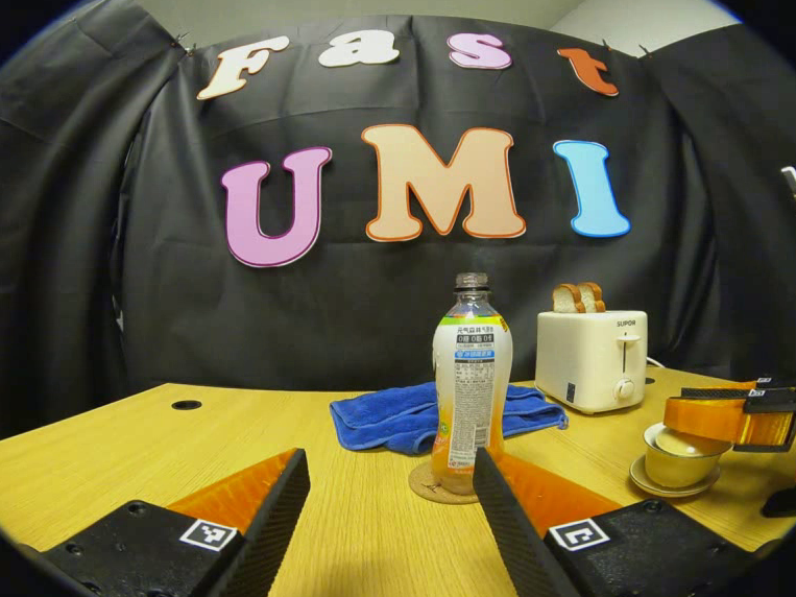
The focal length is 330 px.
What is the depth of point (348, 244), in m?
0.665
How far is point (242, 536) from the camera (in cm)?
6.7
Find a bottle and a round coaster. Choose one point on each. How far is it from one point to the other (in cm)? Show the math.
Bottle: pixel (471, 341), depth ≈ 22.6 cm
Round coaster: pixel (424, 485), depth ≈ 26.0 cm
Offset across the image ≈ 15.7 cm
Depth offset = 26.0 - 22.6 = 3.4 cm
Straight-line distance = √(offset across the image² + depth offset²) = √(15.7² + 3.4²) = 16.1 cm
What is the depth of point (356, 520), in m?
0.209
